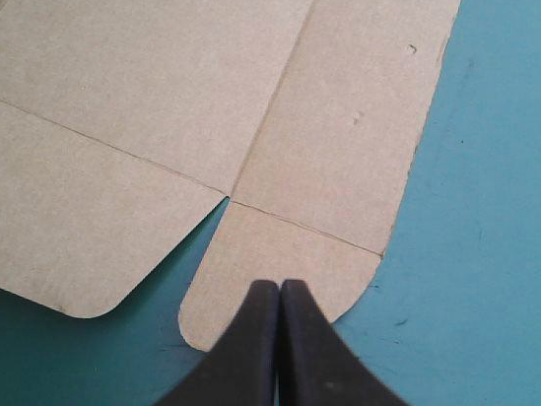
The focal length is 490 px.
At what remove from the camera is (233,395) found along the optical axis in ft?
0.237

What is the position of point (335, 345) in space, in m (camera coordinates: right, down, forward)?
(0.012, 0.026, 0.089)

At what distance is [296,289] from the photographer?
114 mm

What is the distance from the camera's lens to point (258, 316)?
3.87 inches

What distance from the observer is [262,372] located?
0.080 metres

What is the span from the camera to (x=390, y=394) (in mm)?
75

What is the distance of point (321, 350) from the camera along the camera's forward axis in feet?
0.285

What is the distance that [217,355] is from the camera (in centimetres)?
8.5

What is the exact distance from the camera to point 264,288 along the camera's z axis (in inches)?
4.47

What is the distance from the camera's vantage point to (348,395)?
2.88 inches

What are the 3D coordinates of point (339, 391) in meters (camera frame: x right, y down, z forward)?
(0.010, 0.028, 0.074)
